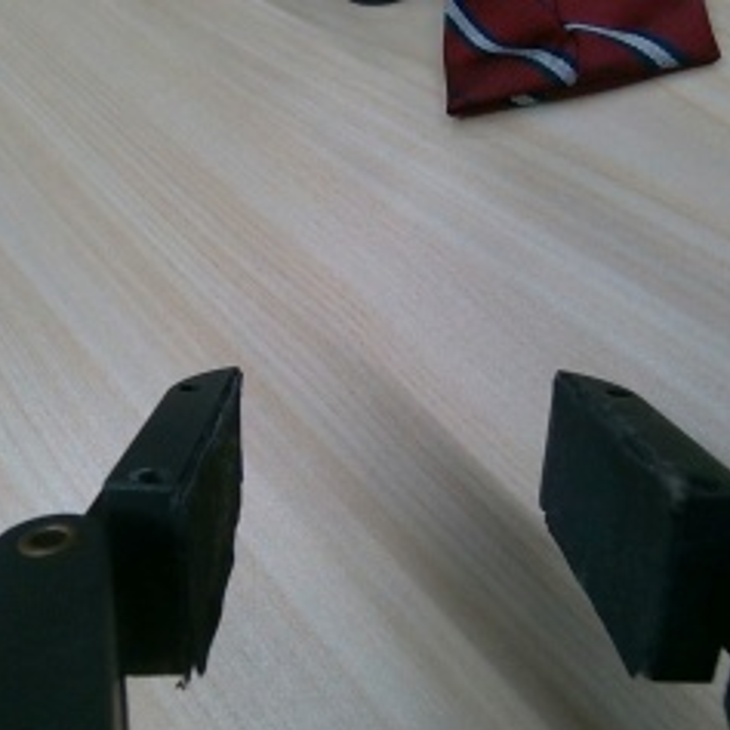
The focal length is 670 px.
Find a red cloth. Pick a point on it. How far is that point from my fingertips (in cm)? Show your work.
Where the fingertips would meet: at (381, 420), depth ~ 11.2 cm
Red cloth: at (531, 50), depth ~ 16.4 cm
Ahead = object depth - fingertip depth = 16.4 - 11.2 = 5.2 cm
Right of the fingertips ~ 4.1 cm
Down from the fingertips ~ -8.8 cm
Distance = sqrt(ahead**2 + right**2 + down**2) = sqrt(5.2**2 + 4.1**2 + (-8.8)**2) = 11.0 cm
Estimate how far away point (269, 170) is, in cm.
18.0
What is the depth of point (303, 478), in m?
0.148
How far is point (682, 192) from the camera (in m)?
0.148
